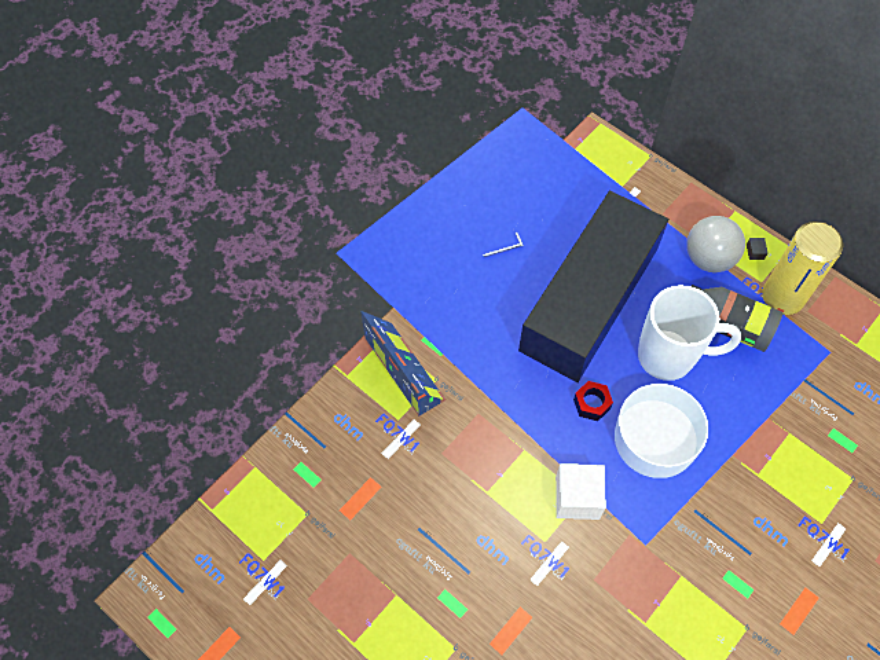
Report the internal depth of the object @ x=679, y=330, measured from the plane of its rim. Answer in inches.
3.9
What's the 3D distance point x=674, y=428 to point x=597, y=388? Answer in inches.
3.9
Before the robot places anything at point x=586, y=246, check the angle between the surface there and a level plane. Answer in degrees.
0
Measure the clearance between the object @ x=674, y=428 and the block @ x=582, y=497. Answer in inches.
1.4
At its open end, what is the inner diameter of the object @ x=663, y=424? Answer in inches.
3.7
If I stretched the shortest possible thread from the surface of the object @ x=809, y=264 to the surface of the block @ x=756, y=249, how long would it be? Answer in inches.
1.2
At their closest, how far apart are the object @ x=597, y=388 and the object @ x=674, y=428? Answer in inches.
0.5
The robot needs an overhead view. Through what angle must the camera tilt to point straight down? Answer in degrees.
27
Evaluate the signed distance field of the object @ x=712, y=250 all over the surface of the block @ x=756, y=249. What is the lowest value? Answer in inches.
0.8
